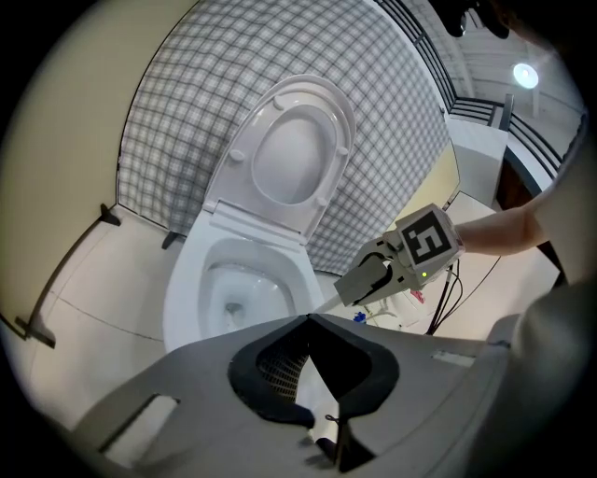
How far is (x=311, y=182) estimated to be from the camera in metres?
0.48

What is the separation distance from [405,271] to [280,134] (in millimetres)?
487

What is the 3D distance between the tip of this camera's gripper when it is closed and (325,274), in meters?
1.24

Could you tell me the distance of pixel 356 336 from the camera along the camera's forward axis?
67mm

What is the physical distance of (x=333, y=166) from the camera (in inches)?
17.24

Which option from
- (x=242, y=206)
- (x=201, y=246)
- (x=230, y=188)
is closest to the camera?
(x=201, y=246)

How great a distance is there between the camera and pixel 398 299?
1008 millimetres

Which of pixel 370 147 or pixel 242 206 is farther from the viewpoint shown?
pixel 370 147

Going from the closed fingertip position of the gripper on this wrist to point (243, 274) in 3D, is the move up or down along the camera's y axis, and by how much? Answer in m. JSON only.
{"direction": "down", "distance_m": 0.066}

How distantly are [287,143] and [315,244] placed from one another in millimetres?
703

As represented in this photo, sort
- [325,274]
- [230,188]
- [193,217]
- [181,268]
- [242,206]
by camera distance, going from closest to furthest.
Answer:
[181,268], [230,188], [242,206], [193,217], [325,274]

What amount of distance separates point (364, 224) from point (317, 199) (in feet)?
2.31

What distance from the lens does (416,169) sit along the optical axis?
86.0cm

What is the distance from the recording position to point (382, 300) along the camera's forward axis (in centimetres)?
118.0

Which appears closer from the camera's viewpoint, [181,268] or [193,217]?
[181,268]

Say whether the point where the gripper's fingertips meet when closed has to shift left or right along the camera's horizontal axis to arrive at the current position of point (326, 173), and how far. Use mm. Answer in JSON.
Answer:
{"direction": "right", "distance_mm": 78}

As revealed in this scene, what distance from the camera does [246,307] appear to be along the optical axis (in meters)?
0.48

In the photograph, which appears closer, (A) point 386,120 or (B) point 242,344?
(B) point 242,344

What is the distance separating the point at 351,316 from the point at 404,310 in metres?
0.47

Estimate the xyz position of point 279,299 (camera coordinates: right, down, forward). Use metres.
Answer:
(-0.076, 0.205, 0.464)

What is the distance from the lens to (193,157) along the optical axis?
49.8 centimetres

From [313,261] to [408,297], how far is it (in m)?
0.83

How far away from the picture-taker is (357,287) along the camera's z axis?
0.23 m

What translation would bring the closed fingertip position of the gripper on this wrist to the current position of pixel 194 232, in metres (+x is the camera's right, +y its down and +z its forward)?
(-0.260, -0.071, 0.176)

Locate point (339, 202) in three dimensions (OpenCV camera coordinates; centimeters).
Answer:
(23.4, -23.7, 84.1)

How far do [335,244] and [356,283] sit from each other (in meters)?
0.85

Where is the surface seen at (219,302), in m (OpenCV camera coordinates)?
(-0.251, 0.190, 0.379)
